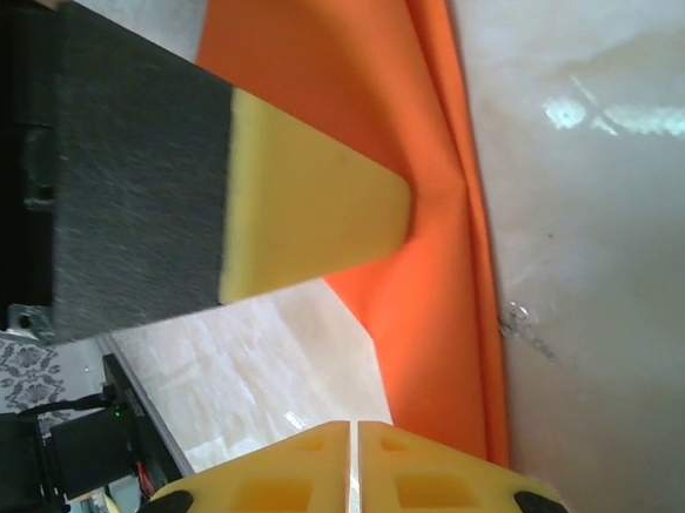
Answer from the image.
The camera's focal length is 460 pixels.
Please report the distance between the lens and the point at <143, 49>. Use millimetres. 67 mm
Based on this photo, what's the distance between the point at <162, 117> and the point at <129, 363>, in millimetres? 381 mm
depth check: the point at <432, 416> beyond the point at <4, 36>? yes
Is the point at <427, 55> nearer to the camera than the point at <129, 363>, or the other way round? the point at <427, 55>
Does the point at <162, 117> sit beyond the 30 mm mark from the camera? yes
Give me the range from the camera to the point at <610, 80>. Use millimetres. 66 mm
